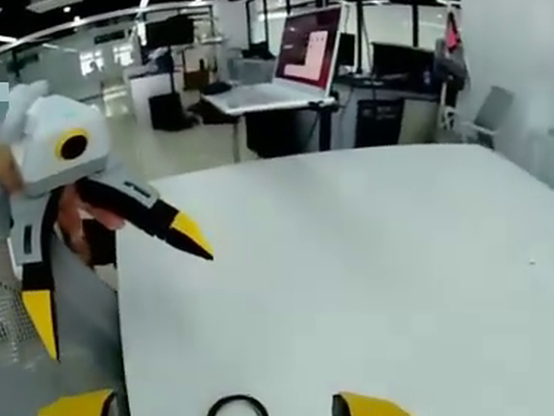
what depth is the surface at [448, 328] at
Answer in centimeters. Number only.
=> 27.9
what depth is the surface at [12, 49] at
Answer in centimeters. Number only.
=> 333.5
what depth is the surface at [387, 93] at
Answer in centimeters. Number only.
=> 200.4
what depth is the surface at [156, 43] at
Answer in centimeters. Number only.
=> 294.5
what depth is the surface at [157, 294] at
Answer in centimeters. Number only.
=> 30.6
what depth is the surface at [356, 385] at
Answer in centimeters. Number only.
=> 22.6
